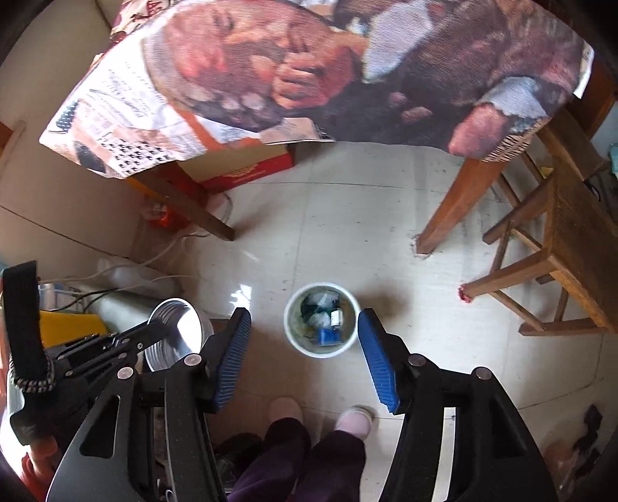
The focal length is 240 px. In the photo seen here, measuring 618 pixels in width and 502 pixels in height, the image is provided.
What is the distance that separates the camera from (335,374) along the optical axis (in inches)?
26.65

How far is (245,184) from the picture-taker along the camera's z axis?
3.064ft

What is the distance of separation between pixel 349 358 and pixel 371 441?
0.323 m

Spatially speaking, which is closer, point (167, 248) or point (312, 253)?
point (312, 253)

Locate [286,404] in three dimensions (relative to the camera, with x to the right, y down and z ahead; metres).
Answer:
(-0.049, 0.487, 0.668)

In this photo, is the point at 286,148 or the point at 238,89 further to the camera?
the point at 286,148

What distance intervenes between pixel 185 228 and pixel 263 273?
0.430m

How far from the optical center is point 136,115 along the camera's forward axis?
0.676ft

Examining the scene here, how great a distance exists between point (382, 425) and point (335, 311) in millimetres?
439

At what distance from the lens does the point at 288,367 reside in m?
0.717

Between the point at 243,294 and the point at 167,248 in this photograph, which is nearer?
the point at 243,294

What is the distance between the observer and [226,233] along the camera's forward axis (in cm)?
84.2

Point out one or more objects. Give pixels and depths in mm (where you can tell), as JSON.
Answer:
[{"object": "printed cloth", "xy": [309, 77], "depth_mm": 165}, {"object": "wooden stool", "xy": [556, 270]}, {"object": "white trash bin", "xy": [322, 320], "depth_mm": 612}]

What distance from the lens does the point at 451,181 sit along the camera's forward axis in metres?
0.735

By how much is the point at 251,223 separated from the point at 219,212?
6.40 inches

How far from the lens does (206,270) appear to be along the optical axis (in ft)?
2.874

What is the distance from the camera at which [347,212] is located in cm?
80.2

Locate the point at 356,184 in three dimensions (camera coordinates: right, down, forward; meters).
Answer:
(0.199, -0.256, 0.820)
